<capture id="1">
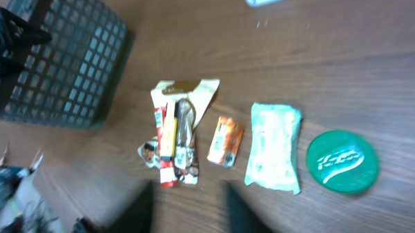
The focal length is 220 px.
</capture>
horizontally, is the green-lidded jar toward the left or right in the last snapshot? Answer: right
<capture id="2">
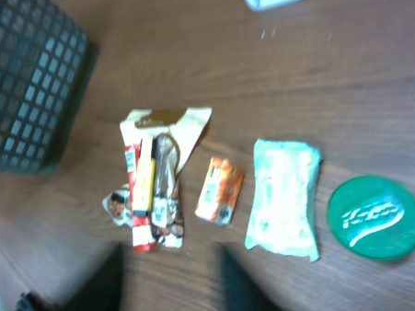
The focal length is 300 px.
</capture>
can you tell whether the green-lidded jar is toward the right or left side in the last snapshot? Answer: right
